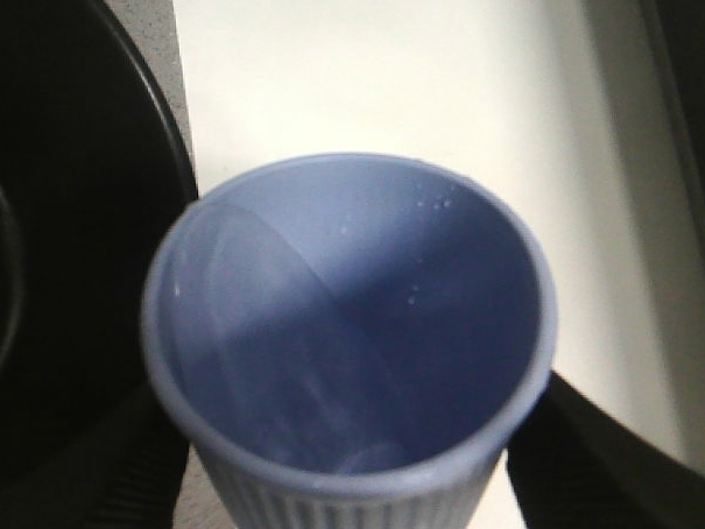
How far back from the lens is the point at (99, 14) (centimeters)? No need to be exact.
18 cm

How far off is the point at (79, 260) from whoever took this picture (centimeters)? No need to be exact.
21 cm

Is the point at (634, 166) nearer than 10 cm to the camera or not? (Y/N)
N

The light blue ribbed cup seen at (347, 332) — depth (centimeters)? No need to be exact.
17 cm

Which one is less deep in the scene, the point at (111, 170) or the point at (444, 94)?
the point at (111, 170)

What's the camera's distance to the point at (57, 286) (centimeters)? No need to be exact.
21 cm

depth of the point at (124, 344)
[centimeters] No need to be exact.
19 cm

